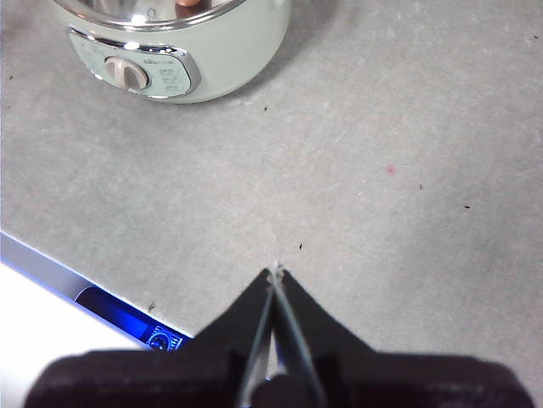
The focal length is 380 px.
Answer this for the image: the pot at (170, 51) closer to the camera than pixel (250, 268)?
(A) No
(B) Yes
(B)
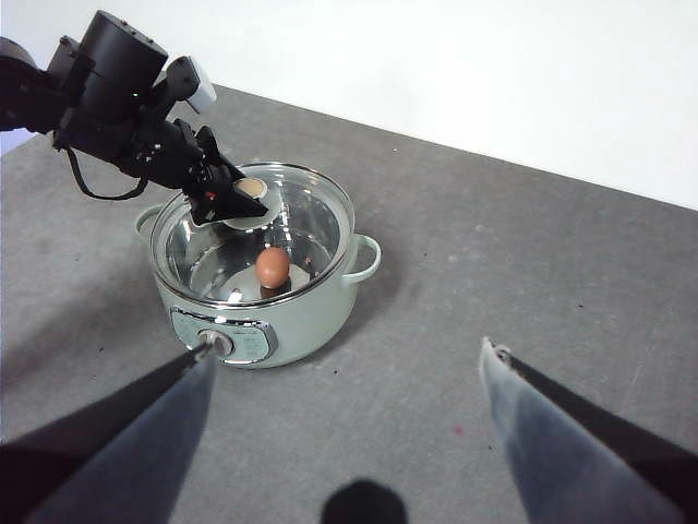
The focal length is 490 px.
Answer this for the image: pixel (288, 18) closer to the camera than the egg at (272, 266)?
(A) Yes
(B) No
(B)
